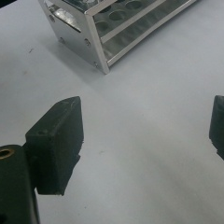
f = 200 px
For the surface at <63, 89> and the surface at <169, 192>, how much farther from the camera is the first?
[A] 1.5 inches
[B] 3.2 inches
[C] 0.7 inches
-> B
Camera distance of the surface at <33, 135>?
[A] 1.3 inches
[B] 2.8 inches
-> B
What depth does the camera see the metal rack at <121, 28> at?
[A] 2.7 inches
[B] 13.5 inches
[C] 4.6 inches
[D] 7.9 inches
-> D
Depth of the surface at <74, 174> from the viewer?
[A] 2.3 inches
[B] 6.7 inches
[C] 3.9 inches
[D] 11.4 inches
-> B
Estimate the camera's range to the surface at <220, 103>.
[A] 2.3 inches
[B] 3.4 inches
-> B
hey which is further back, the surface at <28, 164> or the surface at <9, 130>
[A] the surface at <9, 130>
[B] the surface at <28, 164>
-> A
Could you work out the distance between the surface at <220, 103> and the metal rack at <121, 28>?
[A] 9.2 inches
[B] 5.7 inches
[C] 24.3 inches
[D] 15.0 inches
-> B
How far off is the surface at <9, 130> from the surface at <74, 174>?
[A] 3.4 inches
[B] 2.0 inches
-> A
